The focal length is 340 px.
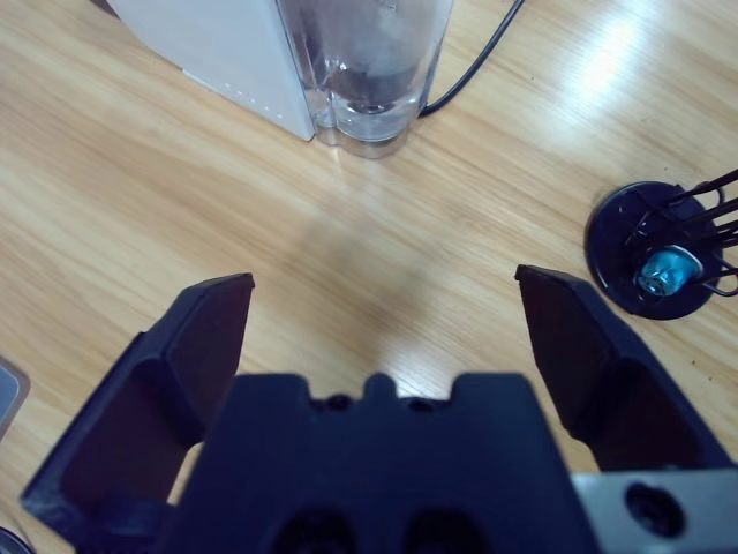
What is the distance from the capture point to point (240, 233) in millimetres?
269

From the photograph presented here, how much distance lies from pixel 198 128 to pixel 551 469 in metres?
0.328

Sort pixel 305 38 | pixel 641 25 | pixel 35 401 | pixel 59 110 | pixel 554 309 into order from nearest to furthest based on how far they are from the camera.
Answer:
pixel 554 309 < pixel 305 38 < pixel 35 401 < pixel 59 110 < pixel 641 25

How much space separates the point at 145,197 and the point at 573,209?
343mm

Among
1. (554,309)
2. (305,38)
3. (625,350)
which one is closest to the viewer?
(625,350)

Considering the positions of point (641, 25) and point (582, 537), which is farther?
point (641, 25)

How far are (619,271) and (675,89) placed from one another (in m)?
0.181

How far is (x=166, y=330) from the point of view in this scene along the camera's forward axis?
7.8cm

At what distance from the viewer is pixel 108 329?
258mm

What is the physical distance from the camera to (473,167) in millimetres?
280

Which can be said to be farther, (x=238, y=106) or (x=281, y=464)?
(x=238, y=106)

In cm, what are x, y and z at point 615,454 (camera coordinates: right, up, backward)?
(5.3, -3.6, -7.6)

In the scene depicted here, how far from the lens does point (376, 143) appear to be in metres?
0.259

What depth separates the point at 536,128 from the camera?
28.5cm

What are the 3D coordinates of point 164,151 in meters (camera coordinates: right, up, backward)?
(-0.173, 0.115, -0.275)

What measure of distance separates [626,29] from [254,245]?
0.378 meters

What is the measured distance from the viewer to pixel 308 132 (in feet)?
0.860

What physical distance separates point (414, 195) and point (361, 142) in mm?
57

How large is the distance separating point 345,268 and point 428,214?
0.079 m

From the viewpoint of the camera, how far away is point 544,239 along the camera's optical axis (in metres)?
0.274

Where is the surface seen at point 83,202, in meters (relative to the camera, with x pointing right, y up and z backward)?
(-0.235, 0.073, -0.269)

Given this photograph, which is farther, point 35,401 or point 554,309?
point 35,401

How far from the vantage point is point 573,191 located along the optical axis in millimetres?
279
